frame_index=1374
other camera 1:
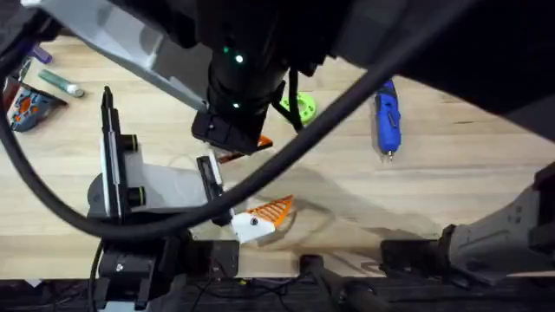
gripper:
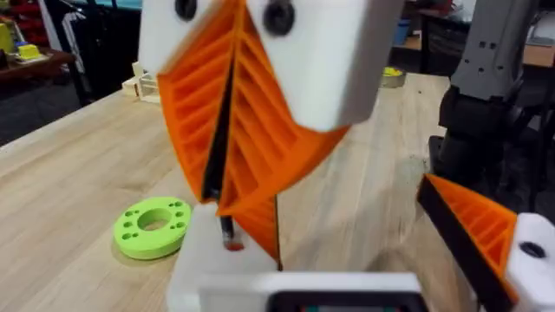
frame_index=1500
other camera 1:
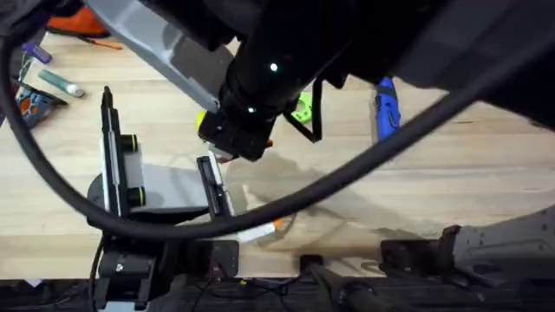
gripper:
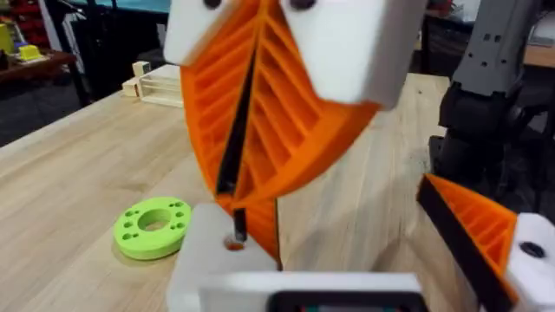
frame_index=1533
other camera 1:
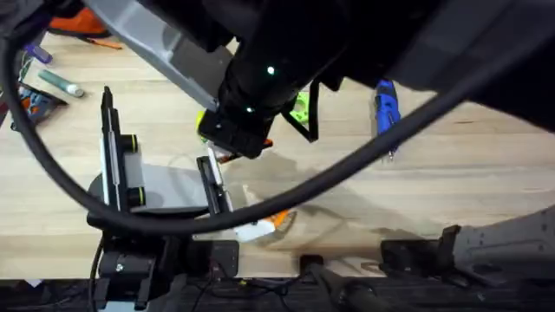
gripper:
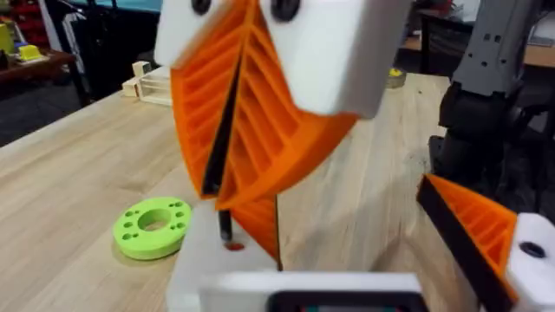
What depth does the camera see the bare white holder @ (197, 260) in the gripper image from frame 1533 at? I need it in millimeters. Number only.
120
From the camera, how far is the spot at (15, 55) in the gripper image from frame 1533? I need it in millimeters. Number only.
1330
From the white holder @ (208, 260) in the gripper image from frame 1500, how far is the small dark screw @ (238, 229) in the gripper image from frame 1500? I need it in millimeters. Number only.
18
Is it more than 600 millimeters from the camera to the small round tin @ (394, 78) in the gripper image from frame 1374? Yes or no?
yes
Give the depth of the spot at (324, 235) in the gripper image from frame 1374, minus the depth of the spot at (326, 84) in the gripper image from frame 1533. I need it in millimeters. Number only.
285
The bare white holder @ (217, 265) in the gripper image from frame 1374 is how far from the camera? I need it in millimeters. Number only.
119
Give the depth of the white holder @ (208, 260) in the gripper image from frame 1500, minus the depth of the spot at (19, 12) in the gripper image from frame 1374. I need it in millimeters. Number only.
-2751
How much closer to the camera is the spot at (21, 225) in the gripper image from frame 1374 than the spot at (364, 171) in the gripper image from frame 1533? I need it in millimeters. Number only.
103
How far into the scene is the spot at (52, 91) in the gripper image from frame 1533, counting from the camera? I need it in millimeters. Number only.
2941
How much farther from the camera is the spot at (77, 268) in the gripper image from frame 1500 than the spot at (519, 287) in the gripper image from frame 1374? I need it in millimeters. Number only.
211
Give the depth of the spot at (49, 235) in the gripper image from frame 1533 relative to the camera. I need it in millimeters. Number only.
375
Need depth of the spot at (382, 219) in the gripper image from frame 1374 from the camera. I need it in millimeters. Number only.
403
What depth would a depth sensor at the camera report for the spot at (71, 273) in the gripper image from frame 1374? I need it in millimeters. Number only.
331
